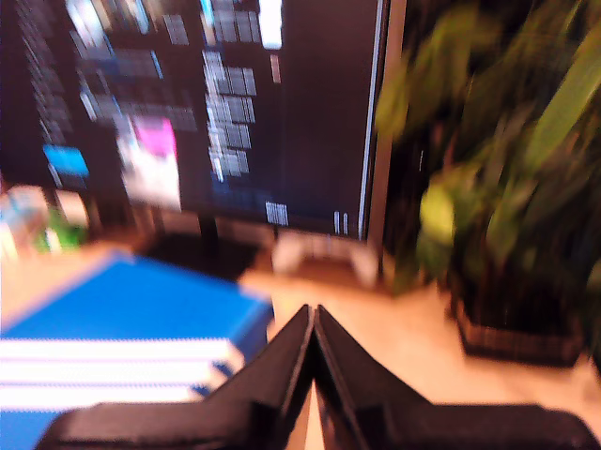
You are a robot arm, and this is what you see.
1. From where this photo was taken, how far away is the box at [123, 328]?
36.7cm.
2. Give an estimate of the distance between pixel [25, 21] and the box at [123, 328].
42.5cm.
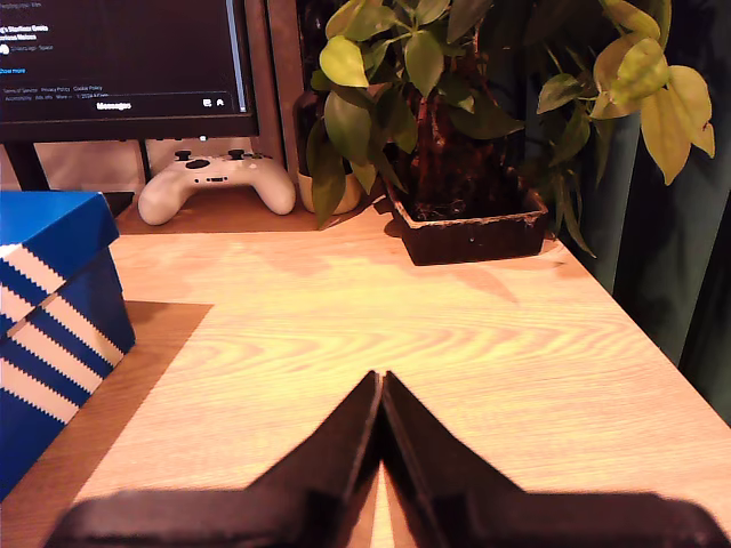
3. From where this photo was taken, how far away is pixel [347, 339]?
36.8cm.
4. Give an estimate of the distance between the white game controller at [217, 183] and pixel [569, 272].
36.4cm.
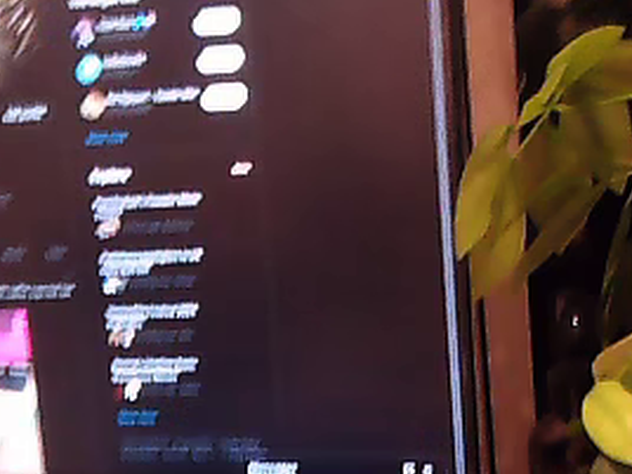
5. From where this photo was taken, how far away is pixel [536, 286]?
62.8cm.
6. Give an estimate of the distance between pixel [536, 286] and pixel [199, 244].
20.2cm.
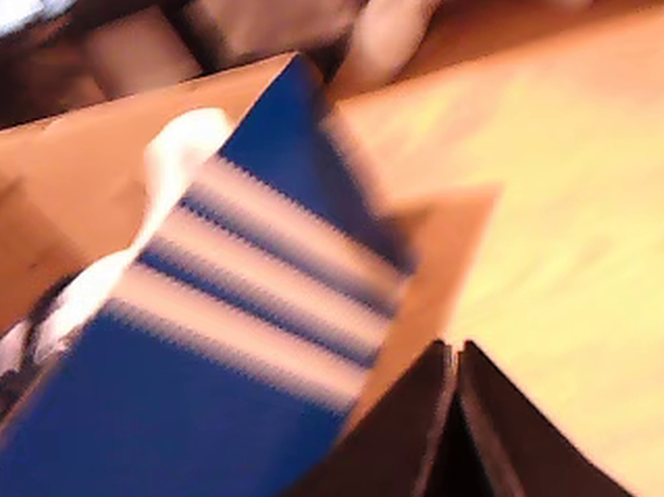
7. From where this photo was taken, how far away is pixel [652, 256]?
33.9cm.
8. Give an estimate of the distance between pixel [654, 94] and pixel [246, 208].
21.0cm.
